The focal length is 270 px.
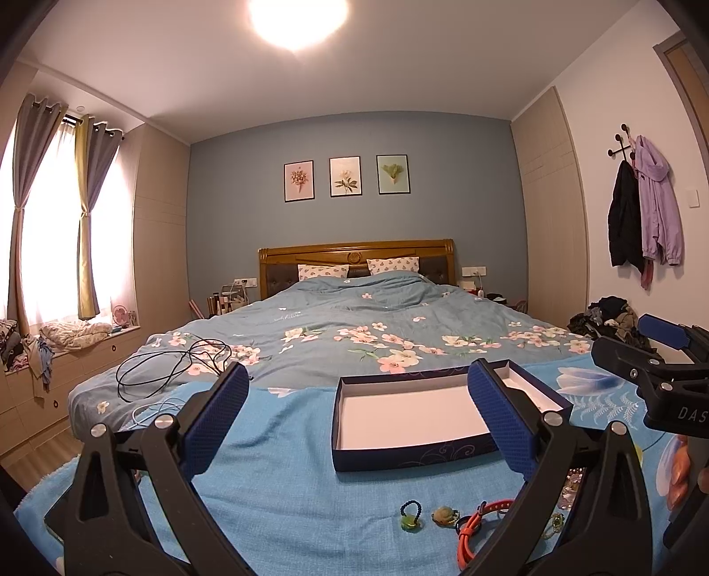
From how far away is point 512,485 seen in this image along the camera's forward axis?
17.7 centimetres

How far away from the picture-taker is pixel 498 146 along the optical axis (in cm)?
230.7

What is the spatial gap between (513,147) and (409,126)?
1.158 m

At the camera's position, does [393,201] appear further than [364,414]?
Yes

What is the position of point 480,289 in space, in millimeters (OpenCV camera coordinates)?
(1161, 35, 2401)

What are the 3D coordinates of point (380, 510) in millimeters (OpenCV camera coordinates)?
(20, 197, 179)

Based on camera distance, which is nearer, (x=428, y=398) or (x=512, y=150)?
(x=428, y=398)

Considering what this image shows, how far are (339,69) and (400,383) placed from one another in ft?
7.328

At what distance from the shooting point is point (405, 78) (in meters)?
1.770

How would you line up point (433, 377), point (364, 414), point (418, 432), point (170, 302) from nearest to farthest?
point (418, 432), point (364, 414), point (433, 377), point (170, 302)

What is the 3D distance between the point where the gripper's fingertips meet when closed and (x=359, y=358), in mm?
564

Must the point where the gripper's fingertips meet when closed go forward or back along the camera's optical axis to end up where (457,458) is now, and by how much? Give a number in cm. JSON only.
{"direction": "forward", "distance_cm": 10.5}

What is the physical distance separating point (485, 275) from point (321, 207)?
5.565 ft

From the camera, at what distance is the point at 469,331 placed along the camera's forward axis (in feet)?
3.413

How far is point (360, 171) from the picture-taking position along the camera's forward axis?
7.912 feet

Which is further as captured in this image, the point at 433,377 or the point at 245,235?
the point at 245,235

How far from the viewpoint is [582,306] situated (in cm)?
159.6

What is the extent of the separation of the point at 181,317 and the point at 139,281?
70.8 cm

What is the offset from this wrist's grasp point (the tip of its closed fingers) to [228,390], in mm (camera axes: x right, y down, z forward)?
(-47, 4, -43)

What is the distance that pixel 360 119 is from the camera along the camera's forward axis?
2.362 meters

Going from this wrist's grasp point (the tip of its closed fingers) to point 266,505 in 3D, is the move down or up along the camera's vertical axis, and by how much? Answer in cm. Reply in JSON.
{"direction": "down", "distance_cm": 16.6}

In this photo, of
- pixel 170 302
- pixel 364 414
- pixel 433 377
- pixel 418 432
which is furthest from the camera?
pixel 170 302

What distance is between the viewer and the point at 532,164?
205.4 centimetres

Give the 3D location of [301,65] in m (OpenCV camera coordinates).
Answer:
(-0.424, -1.674, 1.546)

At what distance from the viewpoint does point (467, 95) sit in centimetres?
193.6

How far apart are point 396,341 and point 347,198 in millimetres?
1842

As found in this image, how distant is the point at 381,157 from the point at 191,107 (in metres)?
1.903
